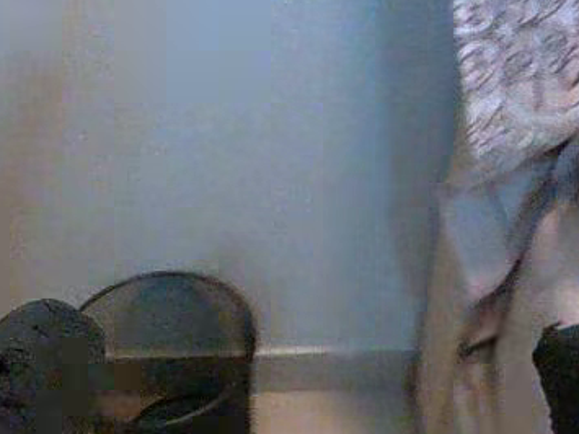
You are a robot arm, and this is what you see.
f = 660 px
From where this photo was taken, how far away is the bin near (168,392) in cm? 93.1
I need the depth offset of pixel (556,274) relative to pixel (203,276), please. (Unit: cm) -34.0
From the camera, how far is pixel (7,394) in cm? 7.0
